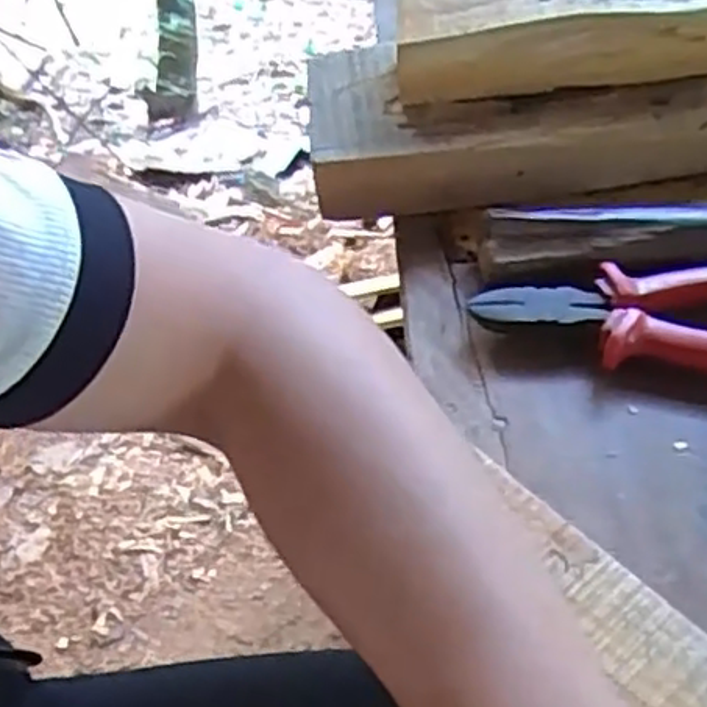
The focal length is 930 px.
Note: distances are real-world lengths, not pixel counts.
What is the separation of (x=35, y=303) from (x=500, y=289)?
211 mm

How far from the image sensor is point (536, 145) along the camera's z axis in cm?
46.0

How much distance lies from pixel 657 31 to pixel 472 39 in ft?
0.303

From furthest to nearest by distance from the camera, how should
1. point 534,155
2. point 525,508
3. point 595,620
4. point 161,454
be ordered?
point 161,454
point 534,155
point 525,508
point 595,620

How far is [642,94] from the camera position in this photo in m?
0.474

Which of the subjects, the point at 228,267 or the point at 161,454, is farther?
the point at 161,454

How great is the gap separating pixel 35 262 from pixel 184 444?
3.728 feet

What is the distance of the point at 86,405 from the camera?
326mm

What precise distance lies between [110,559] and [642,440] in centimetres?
100.1

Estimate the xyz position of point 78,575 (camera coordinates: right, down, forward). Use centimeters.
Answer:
(-36.0, 29.2, 123.4)

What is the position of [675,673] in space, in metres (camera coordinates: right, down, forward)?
(0.111, 0.110, 0.311)

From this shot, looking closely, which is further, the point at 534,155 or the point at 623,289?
the point at 534,155

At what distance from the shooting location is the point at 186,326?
32.8cm

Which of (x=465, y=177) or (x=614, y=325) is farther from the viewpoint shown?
(x=465, y=177)

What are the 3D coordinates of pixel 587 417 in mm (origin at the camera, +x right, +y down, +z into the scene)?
(101, 28, 395)

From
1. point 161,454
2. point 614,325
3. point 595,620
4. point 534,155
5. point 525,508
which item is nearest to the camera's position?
point 595,620

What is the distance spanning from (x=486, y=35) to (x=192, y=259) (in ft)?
0.682

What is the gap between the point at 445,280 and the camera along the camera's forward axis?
0.457 m

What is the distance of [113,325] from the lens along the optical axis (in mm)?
326

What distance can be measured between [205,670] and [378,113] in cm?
32.9

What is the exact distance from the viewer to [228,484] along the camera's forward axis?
1344 millimetres

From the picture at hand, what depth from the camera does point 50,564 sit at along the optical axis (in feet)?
4.116

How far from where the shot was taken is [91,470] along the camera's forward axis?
1.393 meters
